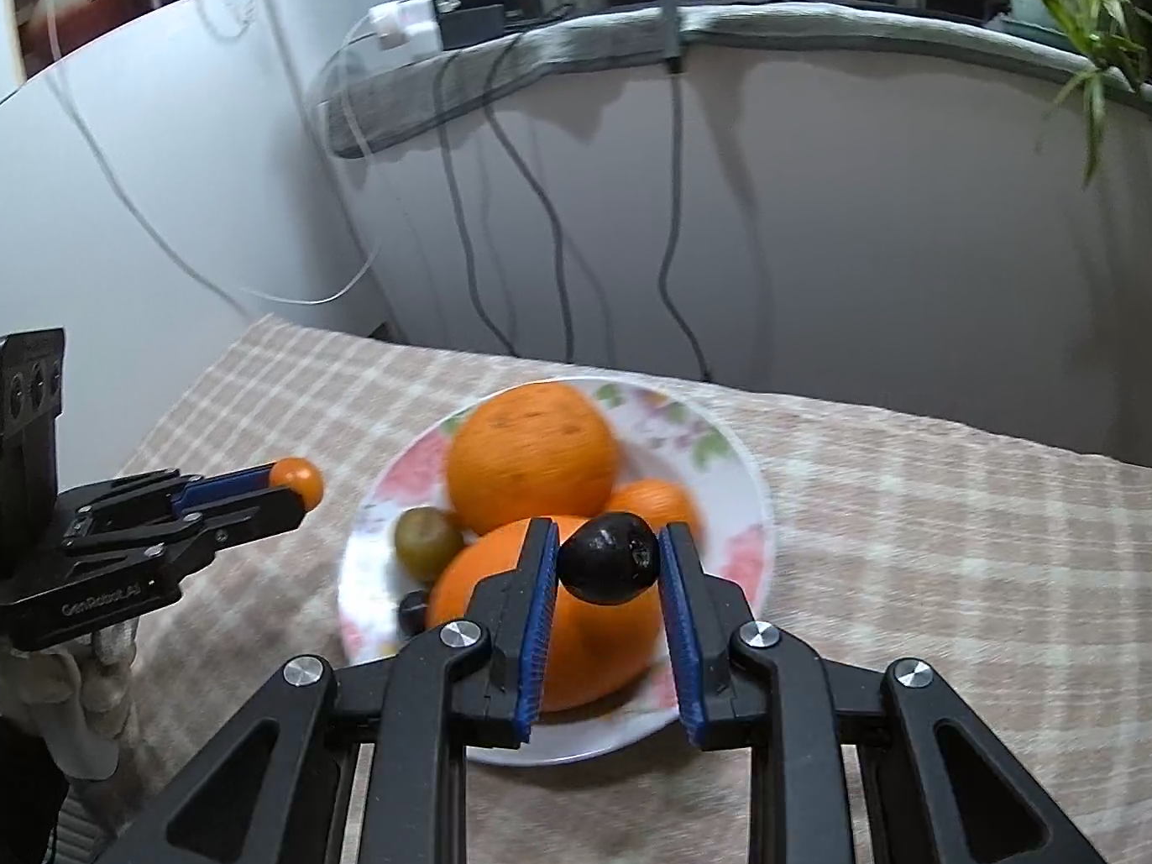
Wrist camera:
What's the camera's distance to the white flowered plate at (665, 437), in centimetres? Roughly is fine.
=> 23 centimetres
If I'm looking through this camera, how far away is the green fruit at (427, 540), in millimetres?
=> 195 millimetres
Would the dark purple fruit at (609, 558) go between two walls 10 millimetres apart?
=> no
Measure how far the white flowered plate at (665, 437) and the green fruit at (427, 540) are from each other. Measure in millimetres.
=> 112 millimetres
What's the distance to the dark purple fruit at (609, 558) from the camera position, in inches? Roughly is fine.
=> 4 inches
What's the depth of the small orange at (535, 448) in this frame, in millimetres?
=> 187 millimetres
